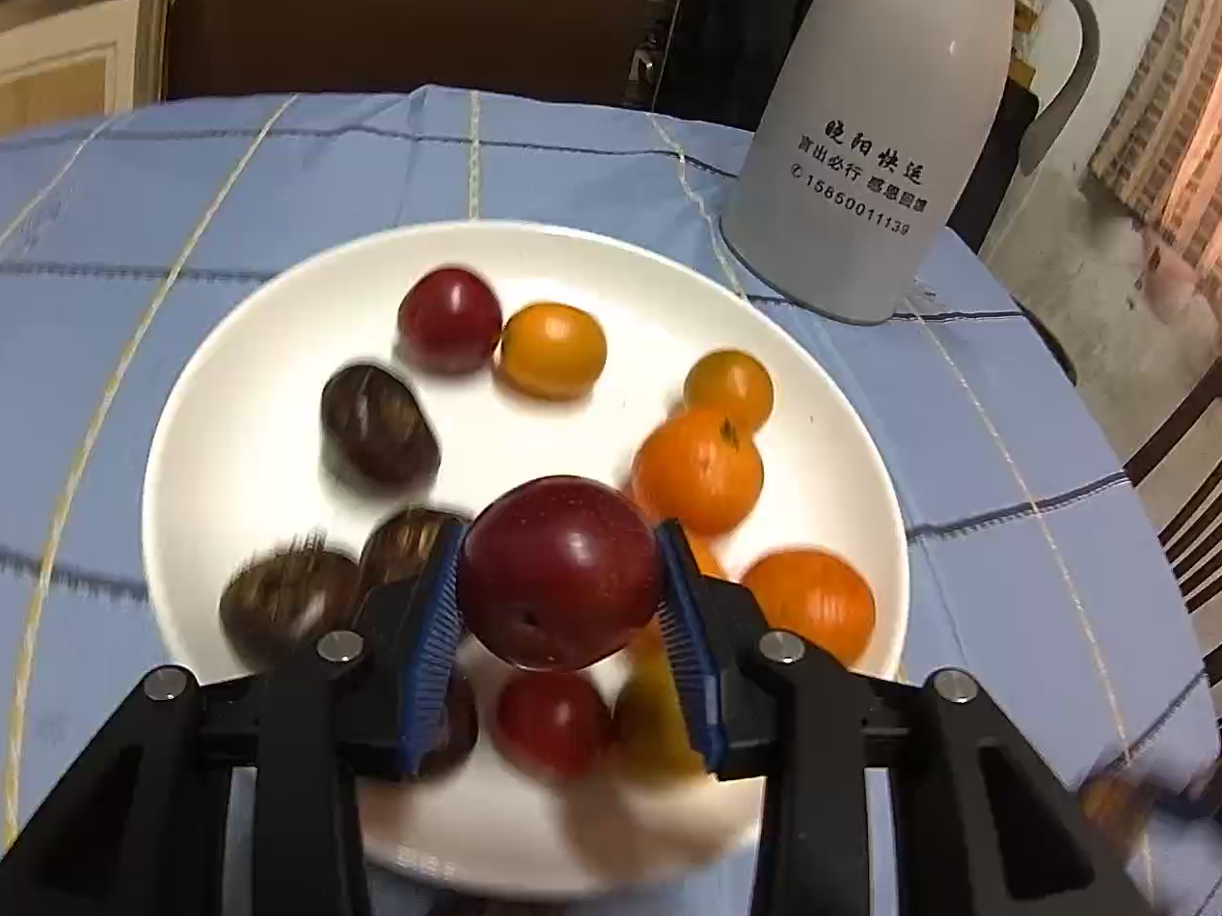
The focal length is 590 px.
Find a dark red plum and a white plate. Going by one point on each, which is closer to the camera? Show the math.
Dark red plum: at (558, 573), depth ≈ 9.8 cm
White plate: at (248, 371), depth ≈ 18.9 cm
Comparison: 9.8 < 18.9
Answer: dark red plum
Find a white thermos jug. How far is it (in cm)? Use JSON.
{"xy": [896, 139], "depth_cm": 25.9}
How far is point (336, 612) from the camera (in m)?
0.13
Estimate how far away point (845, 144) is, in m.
0.28
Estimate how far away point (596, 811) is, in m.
0.13
